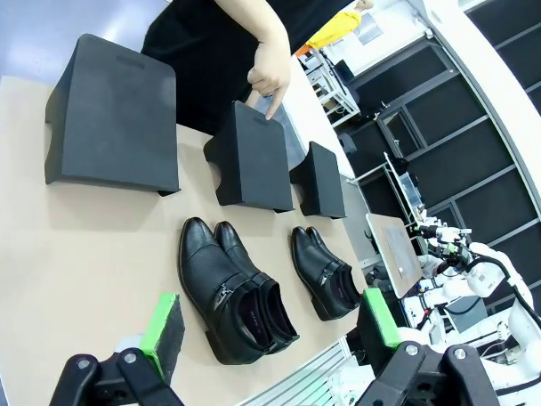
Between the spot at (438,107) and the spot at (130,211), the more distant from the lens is the spot at (438,107).
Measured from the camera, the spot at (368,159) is five hundred fifty-one centimetres away.
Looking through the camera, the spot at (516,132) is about three hundred forty-four centimetres away.
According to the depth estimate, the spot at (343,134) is five hundred sixteen centimetres from the camera.
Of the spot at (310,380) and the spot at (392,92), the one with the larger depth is the spot at (392,92).
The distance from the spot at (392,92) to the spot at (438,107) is eighty-nine centimetres.
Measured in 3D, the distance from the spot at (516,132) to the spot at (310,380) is four hundred forty-two centimetres.
